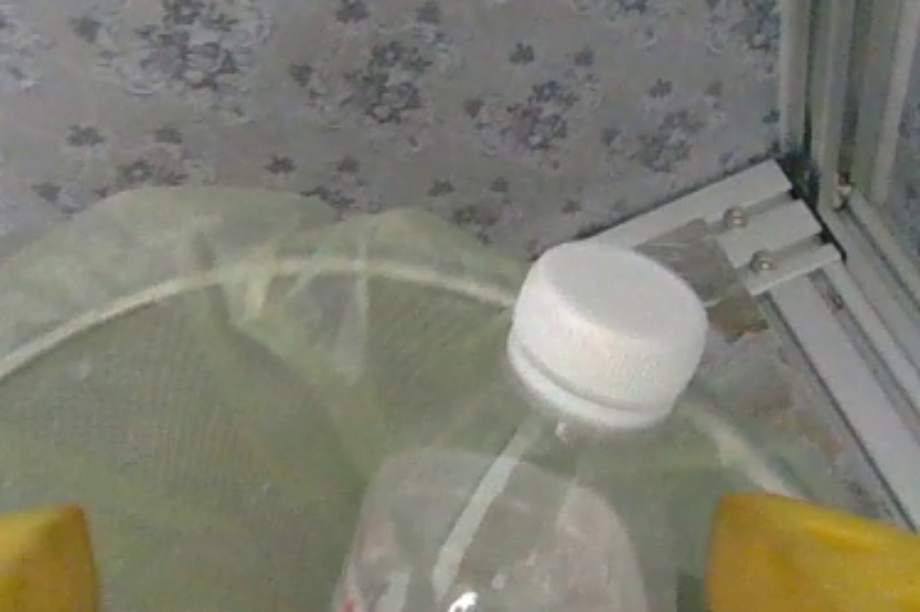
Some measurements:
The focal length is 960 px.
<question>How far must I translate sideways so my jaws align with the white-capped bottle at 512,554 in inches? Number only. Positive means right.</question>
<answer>0.8</answer>
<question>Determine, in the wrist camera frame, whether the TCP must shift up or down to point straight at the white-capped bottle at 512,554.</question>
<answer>down</answer>
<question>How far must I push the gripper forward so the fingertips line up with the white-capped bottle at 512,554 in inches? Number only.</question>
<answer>2.3</answer>
